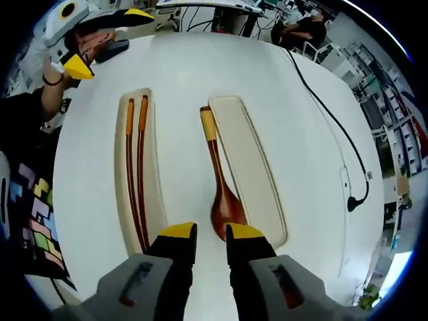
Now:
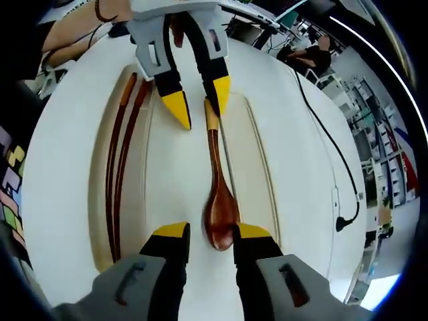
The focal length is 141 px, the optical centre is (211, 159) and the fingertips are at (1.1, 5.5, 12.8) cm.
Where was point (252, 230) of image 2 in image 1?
[245, 230]
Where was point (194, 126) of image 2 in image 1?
[194, 139]
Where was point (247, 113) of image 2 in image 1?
[242, 114]
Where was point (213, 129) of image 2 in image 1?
[212, 139]
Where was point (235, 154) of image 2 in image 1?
[235, 156]
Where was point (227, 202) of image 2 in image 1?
[230, 203]
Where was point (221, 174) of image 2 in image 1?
[223, 179]
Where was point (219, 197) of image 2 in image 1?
[222, 200]
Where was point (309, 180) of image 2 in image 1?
[313, 166]
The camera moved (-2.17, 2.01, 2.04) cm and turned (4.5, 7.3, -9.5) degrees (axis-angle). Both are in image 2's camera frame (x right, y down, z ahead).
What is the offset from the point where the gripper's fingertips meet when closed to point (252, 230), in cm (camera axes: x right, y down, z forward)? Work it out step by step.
Same point in image 1: (245, 230)
Lens distortion: noticeable, but triangulation still works here
Corrected for the turn = (245, 230) rotated by (-4.5, -7.3, 9.5) degrees = (214, 246)
Parallax in x = 214 - 252 = -38 px
Pixels from centre = 214 - 211 = 3 px
Depth = (focal length * move right - pixels from centre * move ahead) / parallax = (141 * (-2.17) - 3 * 2.04) / (-38) = (-305.97 - 6.12) / (-38) = -312.09 / (-38) = 8.2 cm
Right of the camera ≈ 2.7 cm
Down from the camera ≈ 4.7 cm
Offset = (right, down, depth) - fingertips = (2.7, 4.7, 8.2) - (1.1, 5.5, 12.8) = (1.6, -0.8, -4.6) cm
Between the fingers? maybe
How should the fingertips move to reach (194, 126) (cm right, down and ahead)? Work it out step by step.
Same point in image 1: (194, 139)
Lens distortion: small
Corrected for the turn = (194, 139) rotated by (-4.5, -7.3, 9.5) degrees = (178, 146)
Parallax in y = 146 - 126 = 20 px
Pixels from centre = 146 - 159 = -13 px
Depth = (focal length * move down - pixels from centre * move ahead) / parallax = (141 * 2.01 - (-13) * 2.04) / 20 = (283.41 - (-26.52)) / 20 = 309.93 / 20 = 15.5 cm
Right of the camera = (x - centre x) * depth / focal length = (194 - 211) * 15.5 / 141 = -1.9 cm
Down from the camera = (y - centre y) * depth / focal length = (126 - 159) * 15.5 / 141 = -3.6 cm
Offset = (right, down, depth) - fingertips = (-1.9, -3.6, 15.5) - (1.1, 5.5, 12.8) = (-3.0, -9.1, 2.7) cm
Between the fingers? no
